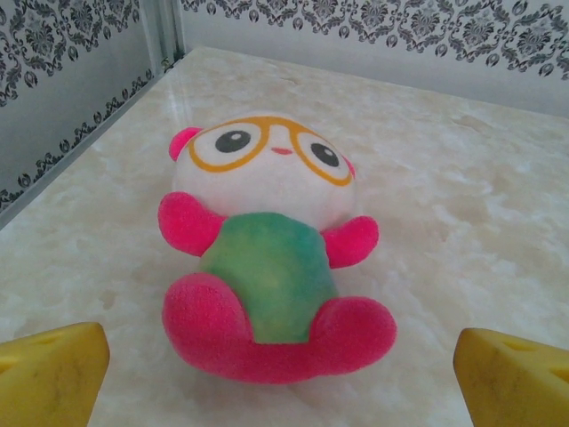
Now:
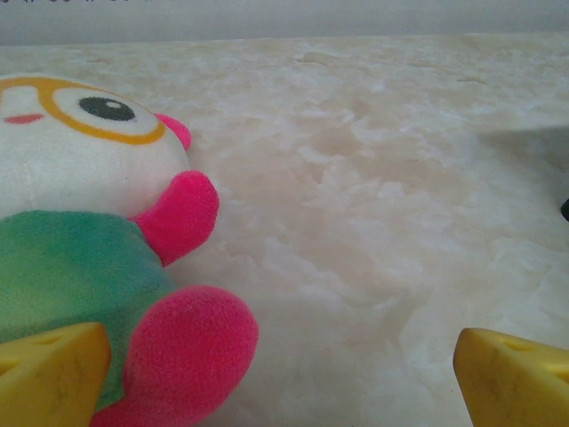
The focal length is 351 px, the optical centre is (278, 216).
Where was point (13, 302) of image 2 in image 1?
[265, 267]
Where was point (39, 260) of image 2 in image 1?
[279, 247]
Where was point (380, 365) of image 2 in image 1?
[453, 395]
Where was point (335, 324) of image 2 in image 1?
[428, 353]
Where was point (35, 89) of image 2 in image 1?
[287, 129]
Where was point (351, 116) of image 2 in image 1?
[489, 189]
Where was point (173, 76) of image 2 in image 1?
[346, 108]
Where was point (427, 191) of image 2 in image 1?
[537, 280]
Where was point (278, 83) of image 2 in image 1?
[432, 139]
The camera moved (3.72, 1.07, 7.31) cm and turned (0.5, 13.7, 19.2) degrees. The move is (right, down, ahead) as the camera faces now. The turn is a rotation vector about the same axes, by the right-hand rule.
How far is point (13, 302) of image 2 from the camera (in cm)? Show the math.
In image 1: (265, 267)
Lens distortion: small
Corrected for the turn = (265, 267) rotated by (-0.5, -13.7, -19.2) degrees = (199, 288)
Shift in x = 199 - 13 = 186 px
Pixels from centre = 199 - 278 = -79 px
Depth = (focal length * move right - pixels from centre * move ahead) / shift = (351 * 3.72 - (-79) * 7.31) / 186 = (1305.72 - (-577.49)) / 186 = 1883.21 / 186 = 10.1 cm
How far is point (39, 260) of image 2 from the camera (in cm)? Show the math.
In image 1: (279, 247)
Lens distortion: small
Corrected for the turn = (279, 247) rotated by (-0.5, -13.7, -19.2) degrees = (206, 263)
Shift in x = 206 - 39 = 167 px
Pixels from centre = 206 - 278 = -72 px
Depth = (focal length * move right - pixels from centre * move ahead) / shift = (351 * 3.72 - (-72) * 7.31) / 167 = (1305.72 - (-526.32)) / 167 = 1832.04 / 167 = 11.0 cm
